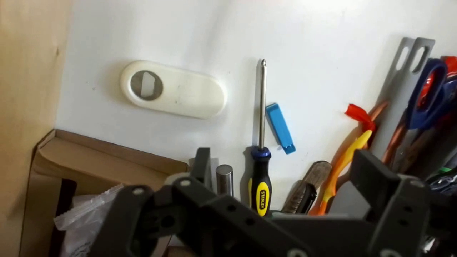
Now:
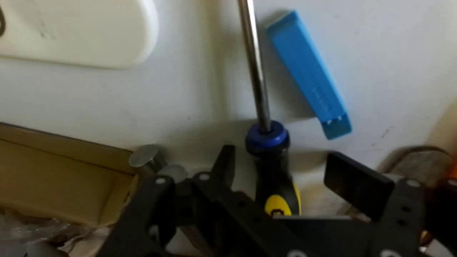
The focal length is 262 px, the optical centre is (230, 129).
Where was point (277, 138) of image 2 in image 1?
[266, 153]
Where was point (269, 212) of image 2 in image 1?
[259, 192]
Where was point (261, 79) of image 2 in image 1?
[262, 128]
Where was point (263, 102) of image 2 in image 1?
[262, 137]
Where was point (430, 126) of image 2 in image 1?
[322, 151]
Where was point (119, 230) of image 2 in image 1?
on the gripper
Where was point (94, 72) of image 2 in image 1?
[185, 119]
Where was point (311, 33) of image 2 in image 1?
[281, 112]
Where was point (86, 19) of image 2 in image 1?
[199, 98]
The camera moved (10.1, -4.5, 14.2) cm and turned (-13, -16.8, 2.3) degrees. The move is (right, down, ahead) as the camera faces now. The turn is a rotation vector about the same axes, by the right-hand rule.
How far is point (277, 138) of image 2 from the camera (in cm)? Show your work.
Match in image 1: (266, 153)
Lens distortion: small
Corrected for the turn = (266, 153) rotated by (13, 16.8, -2.3) degrees = (351, 89)
Parallax in x = 351 - 277 = 74 px
Pixels from centre = 351 - 230 = 121 px
Depth = (focal length * move right - pixels from centre * move ahead) / parallax = (262 * 10.1 - 121 * 14.2) / 74 = (2646.2 - 1718.2) / 74 = 928 / 74 = 12.5 cm
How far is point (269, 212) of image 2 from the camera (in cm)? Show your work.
Match in image 1: (259, 192)
Lens distortion: small
Corrected for the turn = (259, 192) rotated by (13, 16.8, -2.3) degrees = (342, 131)
Parallax in y = 131 - 212 = -81 px
Pixels from centre = 131 - 129 = 2 px
Depth = (focal length * move down - pixels from centre * move ahead) / parallax = (262 * (-4.5) - 2 * 14.2) / (-81) = (-1179 - 28.4) / (-81) = -1207.4 / (-81) = 14.9 cm
